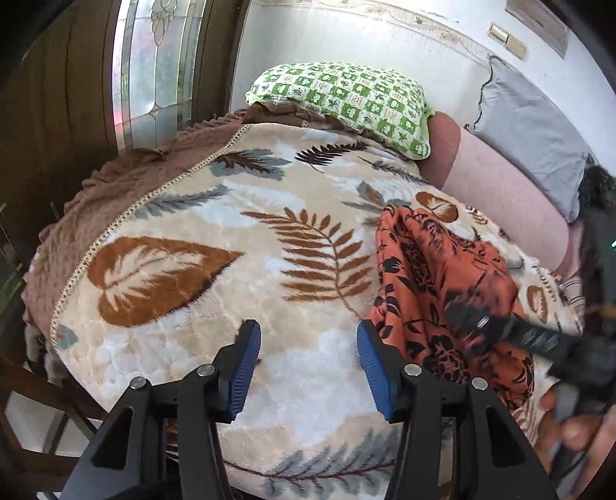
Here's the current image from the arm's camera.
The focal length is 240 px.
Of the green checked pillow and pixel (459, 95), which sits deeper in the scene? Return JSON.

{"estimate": "pixel (459, 95)"}

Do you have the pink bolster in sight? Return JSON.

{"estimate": true}

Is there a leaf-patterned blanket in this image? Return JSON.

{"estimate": true}

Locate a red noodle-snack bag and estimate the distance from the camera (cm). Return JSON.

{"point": null, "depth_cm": null}

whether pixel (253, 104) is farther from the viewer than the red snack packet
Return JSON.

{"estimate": null}

